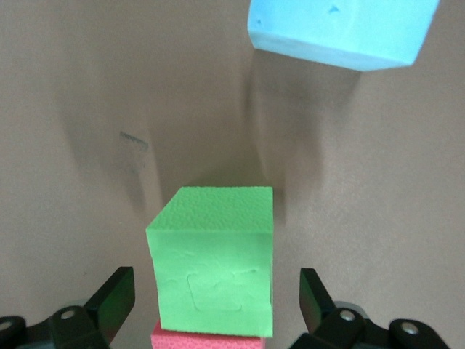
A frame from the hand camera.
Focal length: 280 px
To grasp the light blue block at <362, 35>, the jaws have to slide right.
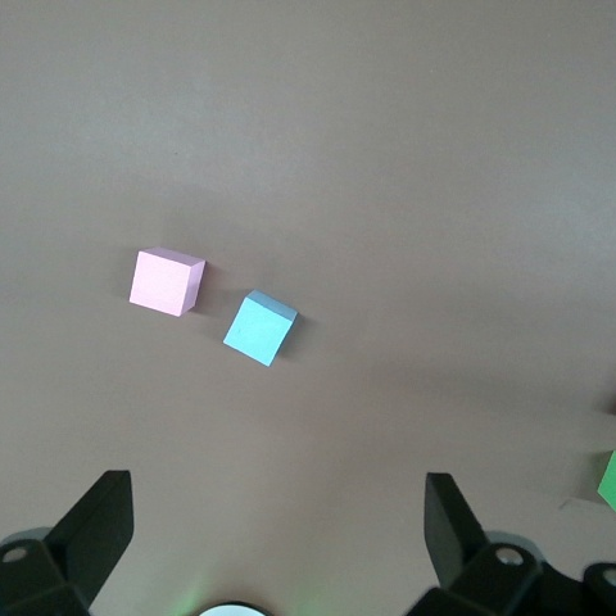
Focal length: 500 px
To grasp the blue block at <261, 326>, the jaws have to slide left.
